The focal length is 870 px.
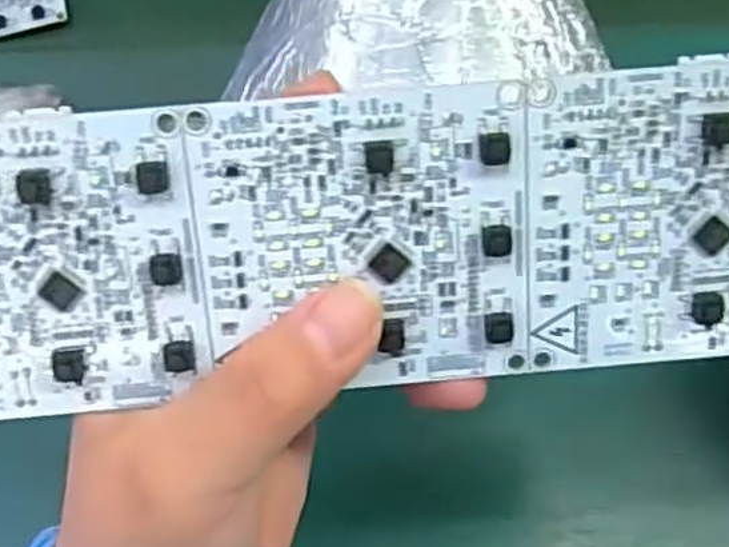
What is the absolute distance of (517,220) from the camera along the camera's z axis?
18.8 centimetres

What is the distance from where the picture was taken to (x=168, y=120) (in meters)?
0.18

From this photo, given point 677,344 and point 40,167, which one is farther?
point 677,344

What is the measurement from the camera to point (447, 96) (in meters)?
0.18

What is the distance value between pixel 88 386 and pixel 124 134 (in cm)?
5.7

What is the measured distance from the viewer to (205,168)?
180mm

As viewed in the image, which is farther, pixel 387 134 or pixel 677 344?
pixel 677 344

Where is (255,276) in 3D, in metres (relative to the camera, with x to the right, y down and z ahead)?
(-0.024, 0.001, 0.189)

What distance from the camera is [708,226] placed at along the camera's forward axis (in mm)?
190

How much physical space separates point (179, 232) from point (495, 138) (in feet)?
0.23

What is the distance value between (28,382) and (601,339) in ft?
0.42

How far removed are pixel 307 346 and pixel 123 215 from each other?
0.05 metres

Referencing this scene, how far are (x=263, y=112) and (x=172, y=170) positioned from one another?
2.2 centimetres

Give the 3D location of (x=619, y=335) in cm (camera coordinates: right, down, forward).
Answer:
(5.8, 1.4, 19.9)

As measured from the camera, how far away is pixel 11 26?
1.462 feet

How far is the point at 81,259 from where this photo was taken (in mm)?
185

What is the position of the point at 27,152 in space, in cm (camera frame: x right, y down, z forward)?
(-6.8, -2.5, 17.6)

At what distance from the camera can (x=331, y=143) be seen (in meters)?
0.18

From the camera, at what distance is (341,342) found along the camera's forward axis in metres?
0.18

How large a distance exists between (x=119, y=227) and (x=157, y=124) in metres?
0.02
